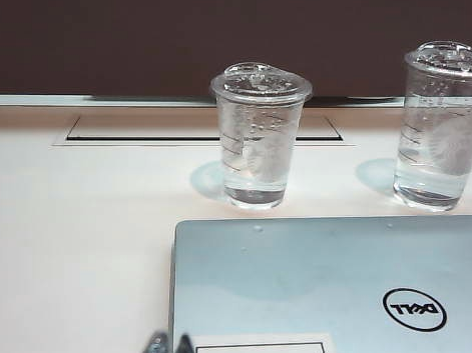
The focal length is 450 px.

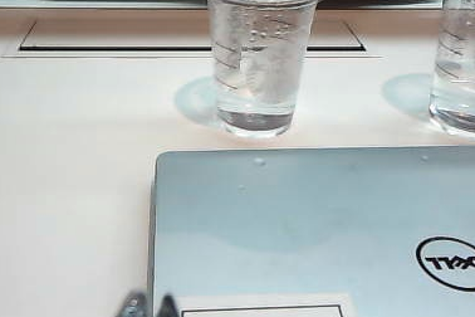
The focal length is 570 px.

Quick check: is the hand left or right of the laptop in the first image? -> left
